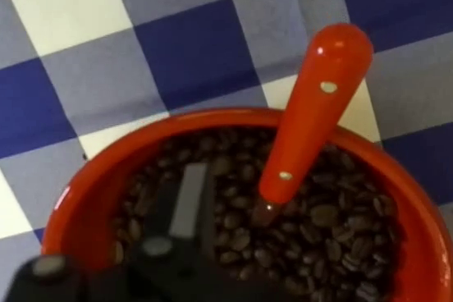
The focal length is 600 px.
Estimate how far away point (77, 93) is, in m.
0.27
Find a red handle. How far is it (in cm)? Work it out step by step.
Location: (315, 113)
Endpoints: (284, 112), (331, 134)
Apparent size = sqrt((331 - 284)^2 + (134 - 112)^2) = 52 px
Physical size ≈ 1.6 cm
Depth = focal length * physical size / apparent size = 600 * 1.6 / 52 = 18.5 cm
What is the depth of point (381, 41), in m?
0.26
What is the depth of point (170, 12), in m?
0.25
